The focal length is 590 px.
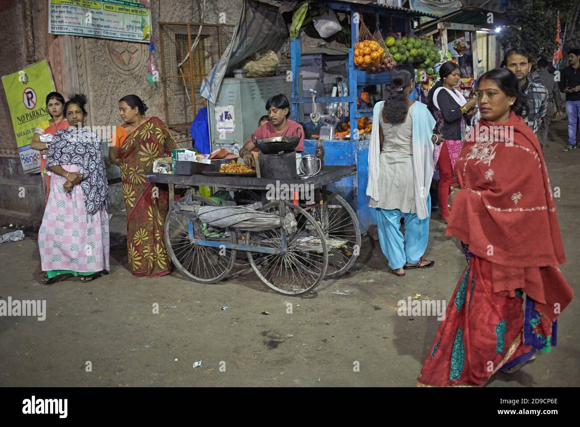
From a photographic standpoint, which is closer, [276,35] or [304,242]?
[304,242]

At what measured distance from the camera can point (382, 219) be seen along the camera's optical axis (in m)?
5.53

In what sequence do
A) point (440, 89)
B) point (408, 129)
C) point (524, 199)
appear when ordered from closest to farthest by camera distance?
point (524, 199) → point (408, 129) → point (440, 89)

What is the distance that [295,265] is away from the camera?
220 inches

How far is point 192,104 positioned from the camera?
9.11 meters

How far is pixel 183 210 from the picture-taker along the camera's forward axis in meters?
5.50

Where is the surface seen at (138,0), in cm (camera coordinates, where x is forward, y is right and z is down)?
(809, -207, -292)

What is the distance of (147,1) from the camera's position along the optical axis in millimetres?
8195

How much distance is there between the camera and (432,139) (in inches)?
215

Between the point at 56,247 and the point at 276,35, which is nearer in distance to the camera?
the point at 56,247

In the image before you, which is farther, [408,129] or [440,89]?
[440,89]

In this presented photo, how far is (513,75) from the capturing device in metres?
3.21

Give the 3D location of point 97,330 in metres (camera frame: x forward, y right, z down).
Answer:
(4.65, -1.51, 0.92)

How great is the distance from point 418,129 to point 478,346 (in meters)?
2.47

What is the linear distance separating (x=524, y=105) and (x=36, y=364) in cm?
359

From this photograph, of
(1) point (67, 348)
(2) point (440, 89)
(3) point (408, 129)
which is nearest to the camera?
(1) point (67, 348)

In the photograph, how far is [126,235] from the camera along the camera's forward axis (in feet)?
24.2

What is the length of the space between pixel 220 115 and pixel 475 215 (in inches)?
202

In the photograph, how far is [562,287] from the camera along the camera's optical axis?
3.19m

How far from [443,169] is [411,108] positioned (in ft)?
6.79

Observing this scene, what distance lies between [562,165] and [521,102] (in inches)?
294

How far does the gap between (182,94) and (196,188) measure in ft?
12.1

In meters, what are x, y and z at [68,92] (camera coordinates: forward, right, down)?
(7.52, -2.81, -1.54)
